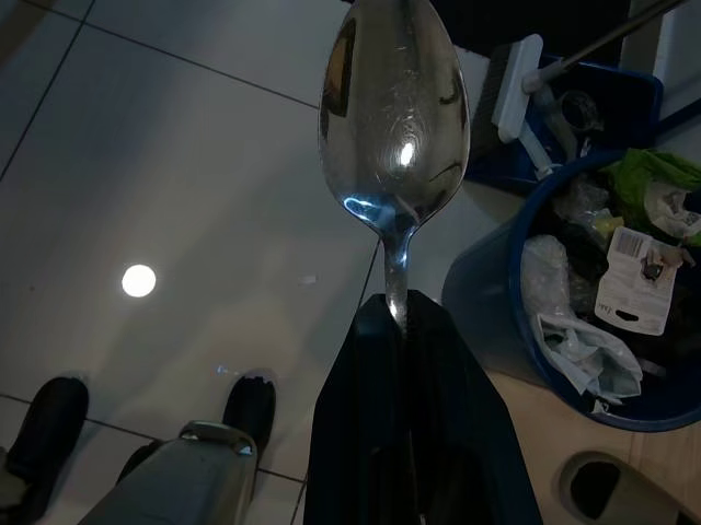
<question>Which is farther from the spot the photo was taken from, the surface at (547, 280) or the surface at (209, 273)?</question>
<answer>The surface at (209, 273).</answer>
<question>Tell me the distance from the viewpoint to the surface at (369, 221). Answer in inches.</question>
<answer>About 4.6 in.</answer>
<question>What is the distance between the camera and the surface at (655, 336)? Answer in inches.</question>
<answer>About 20.3 in.</answer>
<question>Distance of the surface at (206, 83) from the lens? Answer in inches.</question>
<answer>About 29.0 in.</answer>
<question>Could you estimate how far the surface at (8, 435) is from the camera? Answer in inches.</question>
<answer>About 24.0 in.</answer>
